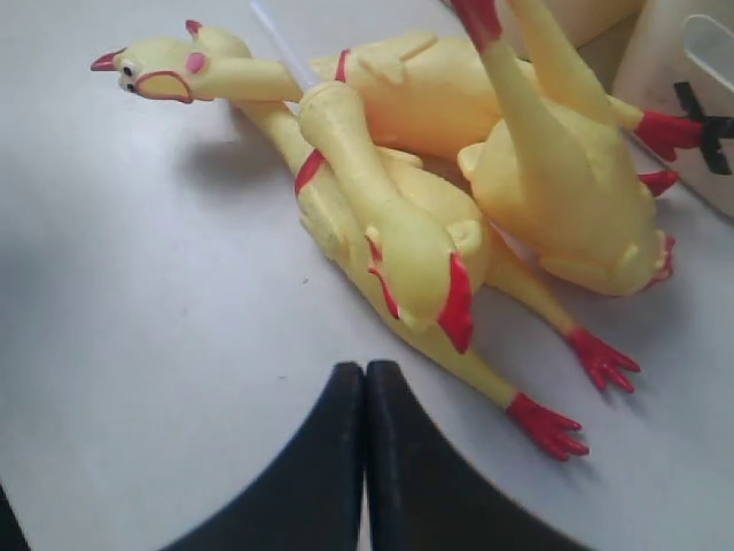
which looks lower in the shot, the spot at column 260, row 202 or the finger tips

The finger tips are lower in the shot.

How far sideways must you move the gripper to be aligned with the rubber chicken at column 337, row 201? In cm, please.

Something like 1.3 centimetres left.

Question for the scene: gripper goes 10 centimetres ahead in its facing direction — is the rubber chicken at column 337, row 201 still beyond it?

yes

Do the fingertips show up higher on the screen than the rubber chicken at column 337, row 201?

No.

